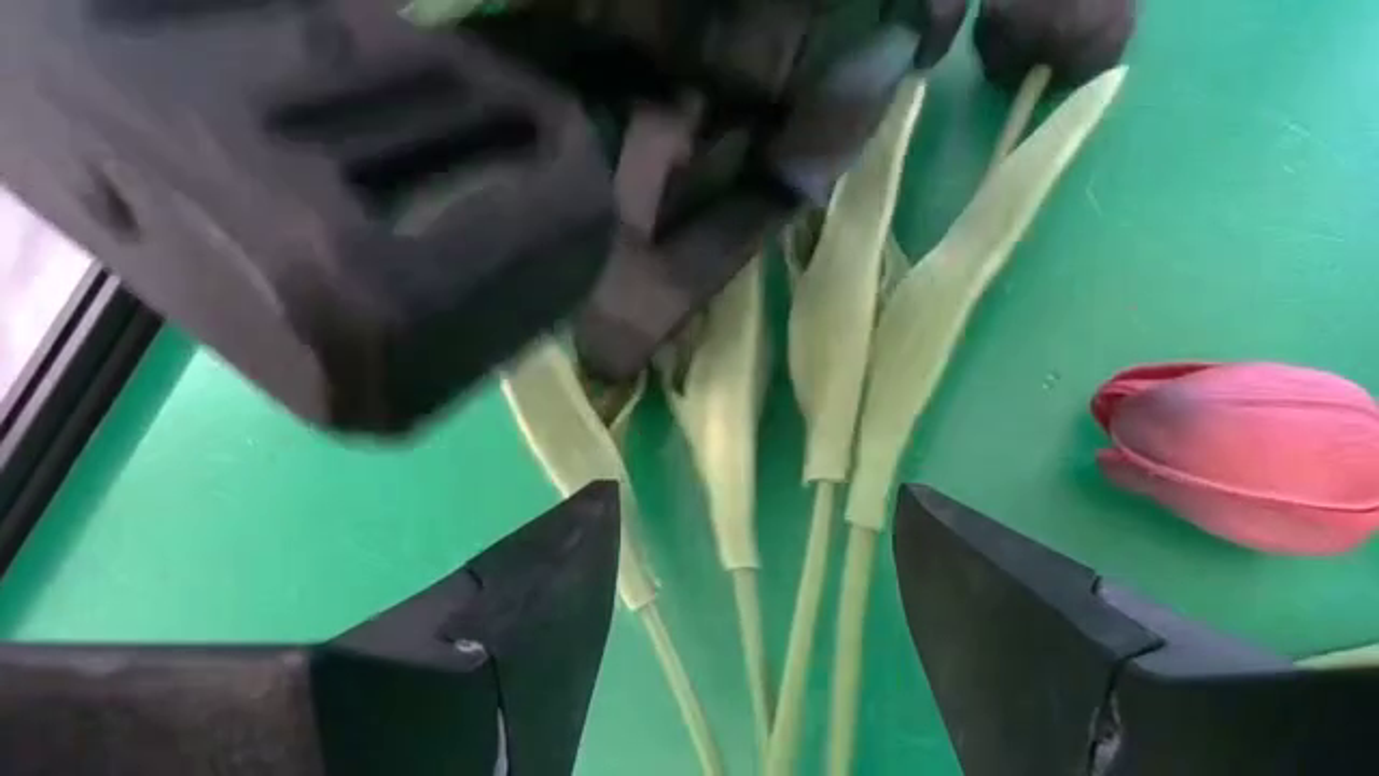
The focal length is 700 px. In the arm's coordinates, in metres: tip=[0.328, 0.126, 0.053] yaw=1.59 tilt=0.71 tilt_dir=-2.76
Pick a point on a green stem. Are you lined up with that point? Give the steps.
Green stem: at (858, 559)
Spot straight below the gripper: (817, 549)
Error right in the picture ≈ 0.009 m
Error up in the picture ≈ -0.003 m
Picture right, in the arm's axes = (cos(yaw), sin(yaw)) = (cos(1.59), sin(1.59)) = (-0.019, 1.000)
Picture up, in the arm's axes = (-sin(yaw), cos(yaw)) = (-1.000, -0.019)
Move = error right * picture right + error up * picture up = 0.009 * (-0.019, 1.000) + (-0.003) * (-1.000, -0.019) = (0.003, 0.009) m
New position = tip + move = (0.328, 0.126) + (0.003, 0.009) = (0.331, 0.135) m
Distance to move = sqrt(0.003^2 + 0.009^2) = 0.009 m
Lined up (within 0.02 m)? 0.009 < 0.02, so yes
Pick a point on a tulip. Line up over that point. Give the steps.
Tulip: at (1242, 438)
Spot straight below the gripper: (817, 549)
Error right in the picture ≈ 0.079 m
Error up in the picture ≈ 0.013 m
Picture right, in the arm's axes = (cos(yaw), sin(yaw)) = (cos(1.59), sin(1.59)) = (-0.019, 1.000)
Picture up, in the arm's axes = (-sin(yaw), cos(yaw)) = (-1.000, -0.019)
Move = error right * picture right + error up * picture up = 0.079 * (-0.019, 1.000) + 0.013 * (-1.000, -0.019) = (-0.015, 0.079) m
New position = tip + move = (0.328, 0.126) + (-0.015, 0.079) = (0.313, 0.205) m
Distance to move = sqrt((-0.015)^2 + 0.079^2) = 0.080 m
Lined up before the move (within 0.02 m)? 0.080 >= 0.02, so no
